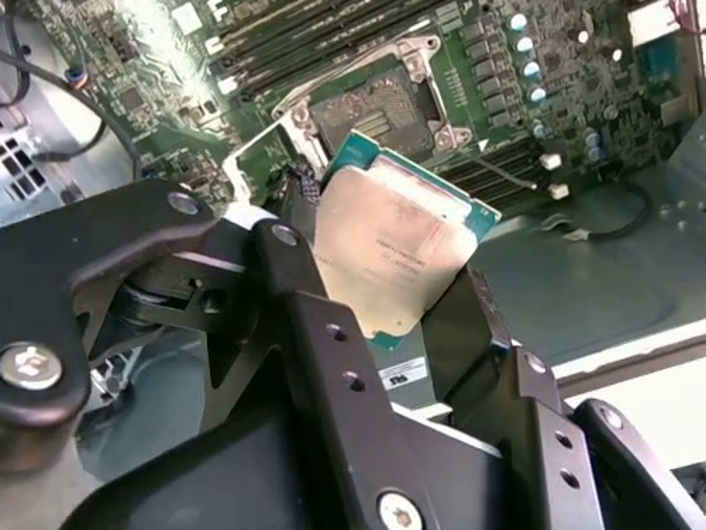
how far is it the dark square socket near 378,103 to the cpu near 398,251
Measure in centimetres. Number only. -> 19.5
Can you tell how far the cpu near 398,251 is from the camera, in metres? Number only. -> 0.150
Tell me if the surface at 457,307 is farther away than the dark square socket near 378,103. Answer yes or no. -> no
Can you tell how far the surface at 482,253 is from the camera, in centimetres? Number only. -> 35.4
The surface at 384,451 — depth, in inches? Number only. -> 2.8
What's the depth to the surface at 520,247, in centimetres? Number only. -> 34.0
